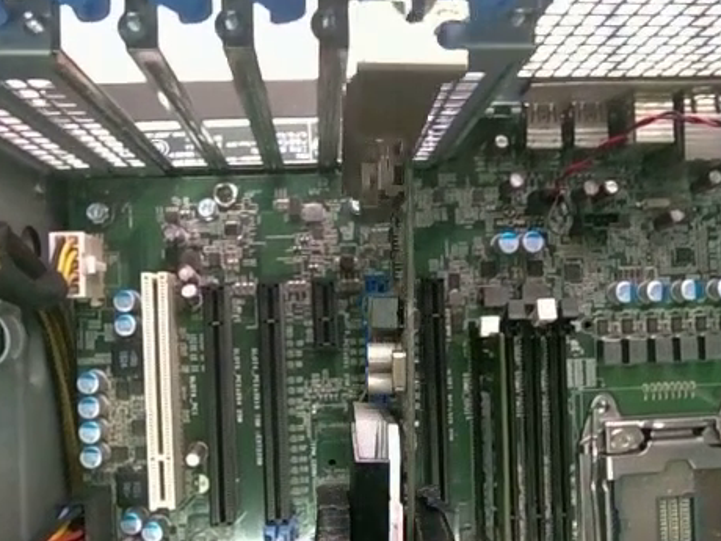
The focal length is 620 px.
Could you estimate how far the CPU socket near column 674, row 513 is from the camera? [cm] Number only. 24.0
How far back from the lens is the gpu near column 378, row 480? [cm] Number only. 12.8
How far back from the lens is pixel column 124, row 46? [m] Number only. 0.136
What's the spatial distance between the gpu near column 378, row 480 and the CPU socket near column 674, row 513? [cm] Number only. 17.4
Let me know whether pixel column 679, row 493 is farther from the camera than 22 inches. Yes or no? No
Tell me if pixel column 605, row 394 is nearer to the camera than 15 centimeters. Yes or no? No
